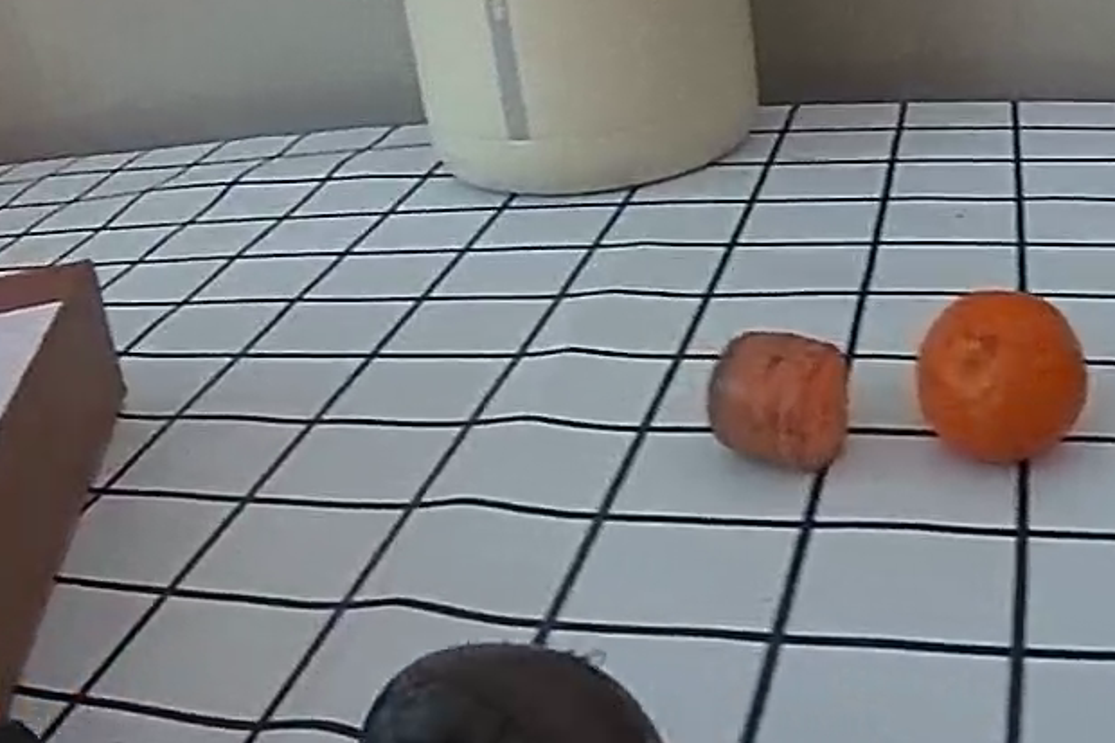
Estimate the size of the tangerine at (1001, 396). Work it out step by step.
Actual span ≈ 3.8 cm
Opposite edges: (1001, 290), (1001, 461)
Span in pixels = 461 - 290 = 171 px
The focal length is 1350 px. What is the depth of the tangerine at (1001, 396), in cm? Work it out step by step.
Depth = focal length × actual span / span in pixels = 1350 × 3.8 / 171 = 30.0 cm
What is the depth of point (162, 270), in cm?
50.0
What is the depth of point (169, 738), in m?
0.26
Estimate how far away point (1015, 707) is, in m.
0.23
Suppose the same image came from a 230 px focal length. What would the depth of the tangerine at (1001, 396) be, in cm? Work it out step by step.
Depth = focal length × actual span / span in pixels = 230 × 3.8 / 171 = 5.1 cm
